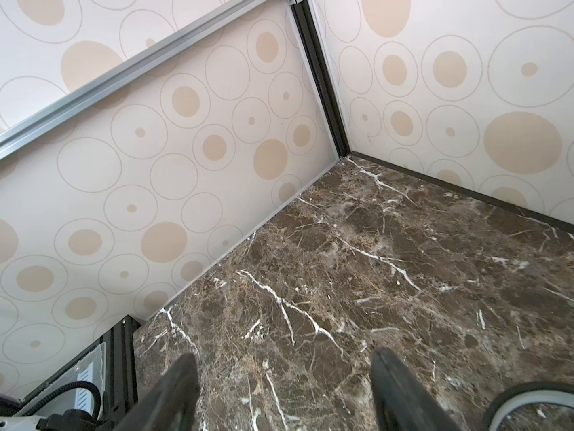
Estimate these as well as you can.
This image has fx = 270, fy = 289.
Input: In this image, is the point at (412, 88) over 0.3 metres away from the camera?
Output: yes
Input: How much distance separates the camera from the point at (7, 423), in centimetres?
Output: approximately 33.3 centimetres
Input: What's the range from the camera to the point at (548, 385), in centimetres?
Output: approximately 28.2 centimetres
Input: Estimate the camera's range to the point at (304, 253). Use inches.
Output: approximately 23.2 inches
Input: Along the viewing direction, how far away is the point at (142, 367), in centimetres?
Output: approximately 56.4 centimetres
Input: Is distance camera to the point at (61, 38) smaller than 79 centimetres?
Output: yes
